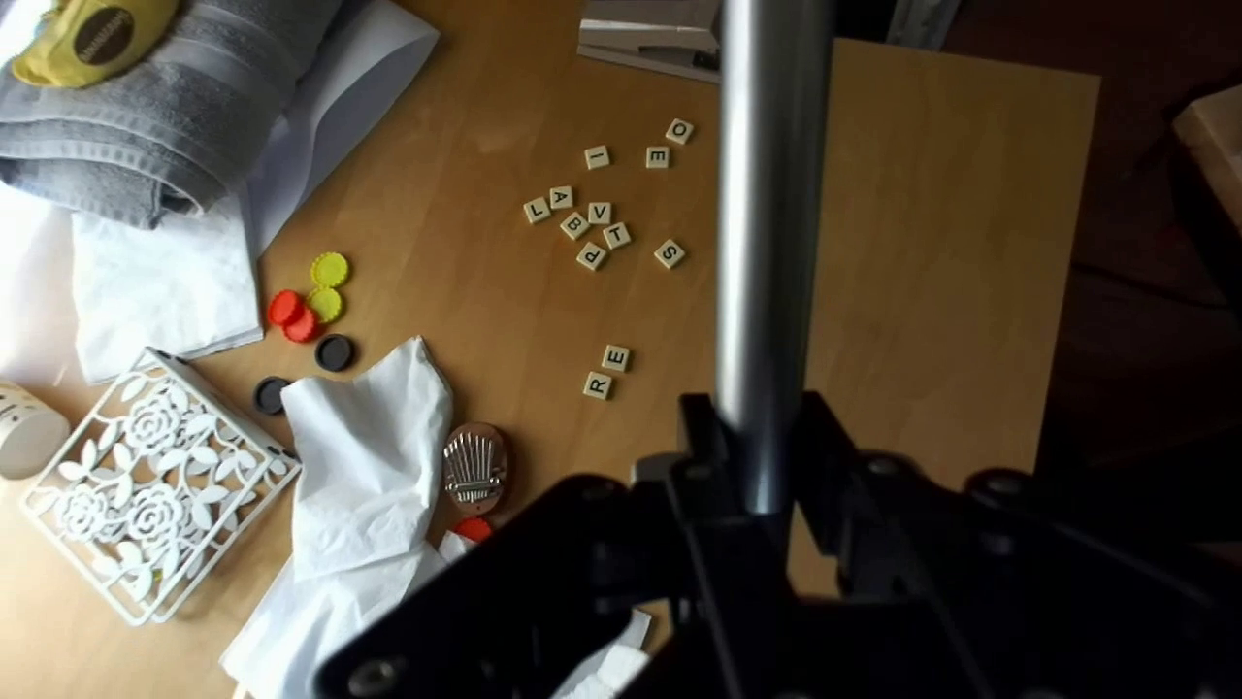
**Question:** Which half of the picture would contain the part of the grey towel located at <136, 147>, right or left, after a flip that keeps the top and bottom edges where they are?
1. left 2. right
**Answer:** 2. right

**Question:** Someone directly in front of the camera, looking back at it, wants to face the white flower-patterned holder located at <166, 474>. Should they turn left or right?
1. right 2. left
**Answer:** 1. right

